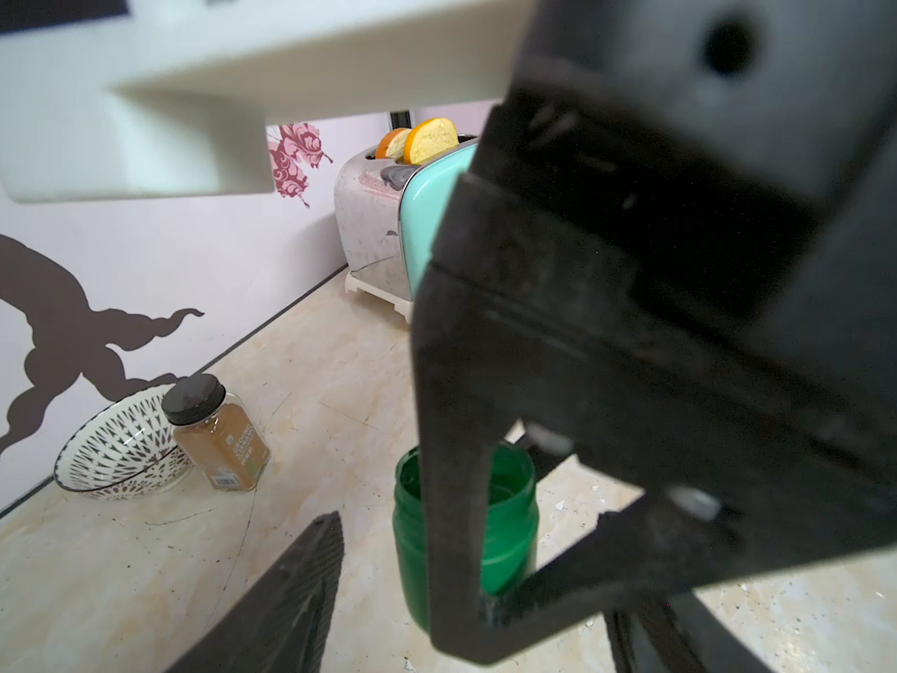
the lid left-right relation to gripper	Left.
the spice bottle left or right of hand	Left.
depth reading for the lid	306mm.
